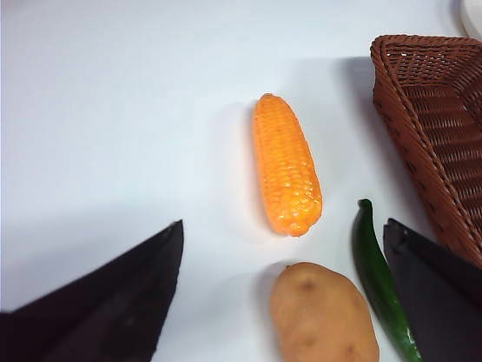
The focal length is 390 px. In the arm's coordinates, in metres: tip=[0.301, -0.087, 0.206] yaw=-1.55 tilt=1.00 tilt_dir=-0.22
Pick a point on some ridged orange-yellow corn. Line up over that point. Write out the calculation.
Ridged orange-yellow corn: pixel (292, 197)
Going straight down, the gripper lands at: (194, 337)
Offset right in the picture ≈ 0.054 m
Offset up in the picture ≈ 0.092 m
Picture right, in the arm's axes = (cos(yaw), sin(yaw)) = (cos(-1.55), sin(-1.55)) = (0.021, -1.000)
Picture up, in the arm's axes = (-sin(yaw), cos(yaw)) = (1.000, 0.021)
Move = offset right · picture right + offset up · picture up = 0.054 · (0.021, -1.000) + 0.092 · (1.000, 0.021) = (0.093, -0.052) m
Goal = tip + move = (0.301, -0.087) + (0.093, -0.052) = (0.394, -0.139) m
Length of the move = √(0.093² + (-0.052)²) = 0.107 m
Already lined up (within 0.02 m)? 0.107 ≥ 0.02, so no
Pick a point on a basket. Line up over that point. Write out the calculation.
Basket: pixel (478, 150)
Going straight down, the gripper lands at: (194, 337)
Offset right in the picture ≈ 0.281 m
Offset up in the picture ≈ 0.196 m
Picture right, in the arm's axes = (cos(yaw), sin(yaw)) = (cos(-1.55), sin(-1.55)) = (0.021, -1.000)
Picture up, in the arm's axes = (-sin(yaw), cos(yaw)) = (1.000, 0.021)
Move = offset right · picture right + offset up · picture up = 0.281 · (0.021, -1.000) + 0.196 · (1.000, 0.021) = (0.202, -0.277) m
Goal = tip + move = (0.301, -0.087) + (0.202, -0.277) = (0.503, -0.364) m
Length of the move = √(0.202² + (-0.277)²) = 0.343 m
Already lined up (within 0.02 m)? 0.343 ≥ 0.02, so no
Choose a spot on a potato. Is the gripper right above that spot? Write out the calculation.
Potato: pixel (319, 311)
Going straight down, the gripper lands at: (194, 337)
Offset right in the picture ≈ 0.065 m
Offset up in the picture ≈ 0.006 m
Picture right, in the arm's axes = (cos(yaw), sin(yaw)) = (cos(-1.55), sin(-1.55)) = (0.021, -1.000)
Picture up, in the arm's axes = (-sin(yaw), cos(yaw)) = (1.000, 0.021)
Move = offset right · picture right + offset up · picture up = 0.065 · (0.021, -1.000) + 0.006 · (1.000, 0.021) = (0.007, -0.065) m
Goal = tip + move = (0.301, -0.087) + (0.007, -0.065) = (0.308, -0.152) m
Length of the move = √(0.007² + (-0.065)²) = 0.065 m
Lined up (within 0.02 m)? 0.065 ≥ 0.02, so no
